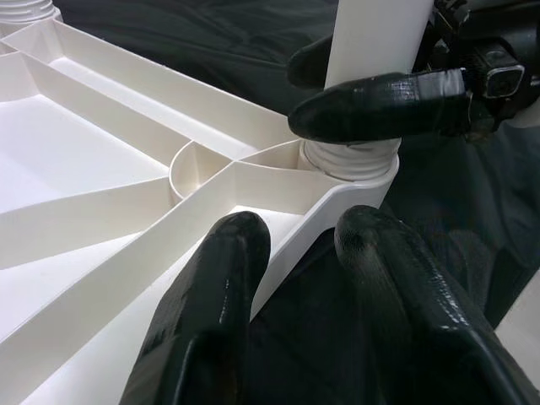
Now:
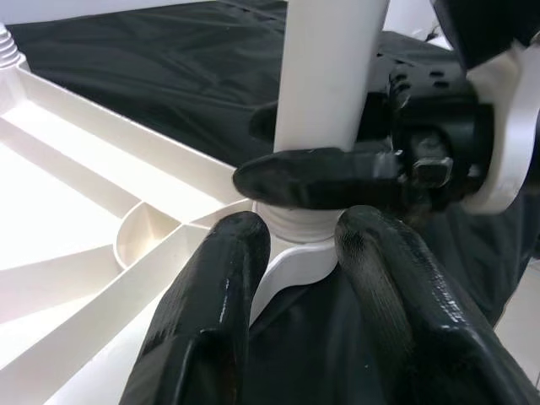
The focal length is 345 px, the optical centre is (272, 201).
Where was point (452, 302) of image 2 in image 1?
on the gripper
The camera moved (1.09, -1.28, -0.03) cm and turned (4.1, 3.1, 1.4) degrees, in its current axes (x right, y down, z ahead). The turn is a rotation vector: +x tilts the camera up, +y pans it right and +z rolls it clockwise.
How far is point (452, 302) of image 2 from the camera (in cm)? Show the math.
Same point in image 1: it moves with the camera, so can't triangulate
Depth by eye ≈ 5.8 cm
